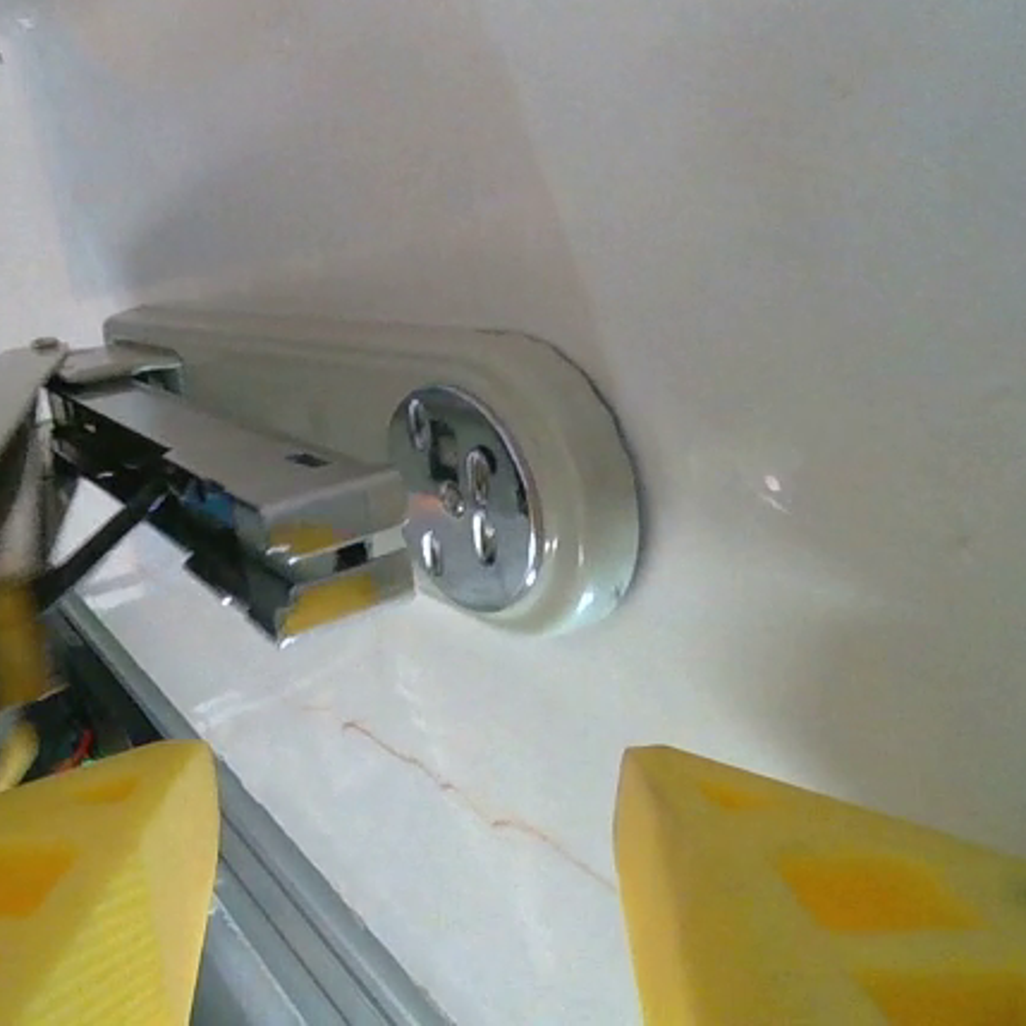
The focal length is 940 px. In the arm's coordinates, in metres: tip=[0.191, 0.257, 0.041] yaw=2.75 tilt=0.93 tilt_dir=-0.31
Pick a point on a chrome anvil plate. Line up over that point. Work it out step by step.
Chrome anvil plate: pixel (469, 496)
Spot straight below the gripper: (636, 658)
Gap right in the picture ≈ -0.019 m
Gap up in the picture ≈ 0.017 m
Picture right, in the arm's axes = (cos(yaw), sin(yaw)) = (cos(2.75), sin(2.75)) = (-0.924, 0.382)
Picture up, in the arm's axes = (-sin(yaw), cos(yaw)) = (-0.382, -0.924)
Move = gap right × picture right + gap up × picture up = -0.019 × (-0.924, 0.382) + 0.017 × (-0.382, -0.924) = (0.011, -0.023) m
Target = tip + move = (0.191, 0.257) + (0.011, -0.023) = (0.202, 0.234) m
Length of the move = √(0.011² + (-0.023)²) = 0.025 m
Lined up before the move (within 0.02 m)? 0.025 ≥ 0.02, so no
